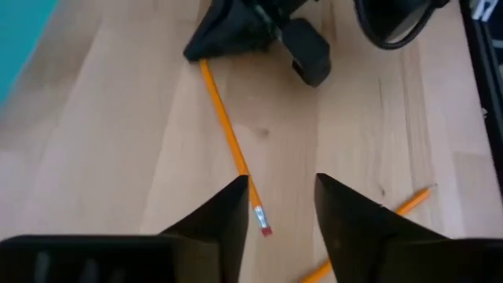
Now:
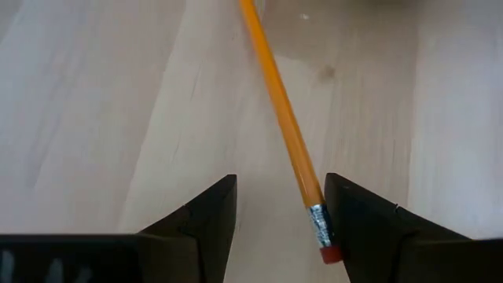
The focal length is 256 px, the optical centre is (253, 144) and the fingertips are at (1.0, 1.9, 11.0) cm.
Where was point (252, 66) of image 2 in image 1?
[219, 131]
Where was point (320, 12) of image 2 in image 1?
[260, 95]
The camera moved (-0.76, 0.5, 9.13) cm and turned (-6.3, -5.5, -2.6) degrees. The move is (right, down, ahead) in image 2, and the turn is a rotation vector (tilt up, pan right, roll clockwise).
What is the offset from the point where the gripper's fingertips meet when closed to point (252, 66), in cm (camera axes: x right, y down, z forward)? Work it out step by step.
Match in image 1: (219, 131)
Lens distortion: small
Corrected for the turn = (219, 131) rotated by (6.3, 5.5, 2.6) degrees = (245, 102)
Shift in y = 102 - 66 = 36 px
Pixels from centre = 102 - 144 = -42 px
Depth = (focal length · move down - pixels from centre · move ahead) / shift = (256 · 0.5 - (-42) · 9.13) / 36 = (128 - (-383.46)) / 36 = 511.46 / 36 = 14.2 cm
Right of the camera = (x - centre x) · depth / focal length = (252 - 253) · 14.2 / 256 = -0.1 cm
Down from the camera = (y - centre y) · depth / focal length = (66 - 144) · 14.2 / 256 = -4.3 cm
From the fingertips = (right, down, depth) - fingertips = (-0.1, -4.3, 14.2) - (1.0, 1.9, 11.0) = (-1.1, -6.2, 3.2) cm
Between the fingers? no
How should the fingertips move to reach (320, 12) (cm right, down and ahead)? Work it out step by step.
Match in image 1: (260, 95)
Lens distortion: small
Corrected for the turn = (260, 95) rotated by (6.3, 5.5, 2.6) degrees = (288, 66)
Shift in y = 66 - 12 = 54 px
Pixels from centre = 66 - 144 = -78 px
Depth = (focal length · move down - pixels from centre · move ahead) / shift = (256 · 0.5 - (-78) · 9.13) / 54 = (128 - (-712.14)) / 54 = 840.14 / 54 = 15.6 cm
Right of the camera = (x - centre x) · depth / focal length = (320 - 253) · 15.6 / 256 = 4.1 cm
Down from the camera = (y - centre y) · depth / focal length = (12 - 144) · 15.6 / 256 = -8.0 cm
From the fingertips = (right, down, depth) - fingertips = (4.1, -8.0, 15.6) - (1.0, 1.9, 11.0) = (3.1, -9.9, 4.6) cm
Between the fingers? no
